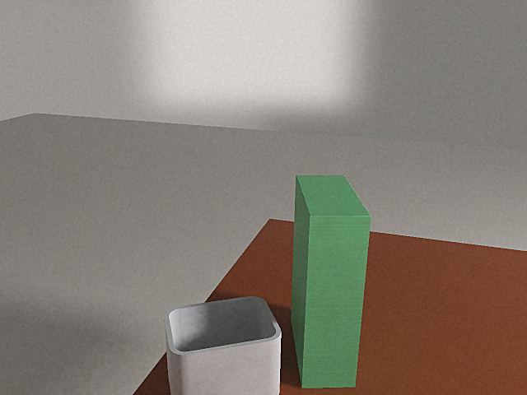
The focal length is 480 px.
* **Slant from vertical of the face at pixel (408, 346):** 90°
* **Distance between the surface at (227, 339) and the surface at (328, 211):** 23 cm
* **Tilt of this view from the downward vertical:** 70°
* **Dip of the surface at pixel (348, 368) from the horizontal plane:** 90°
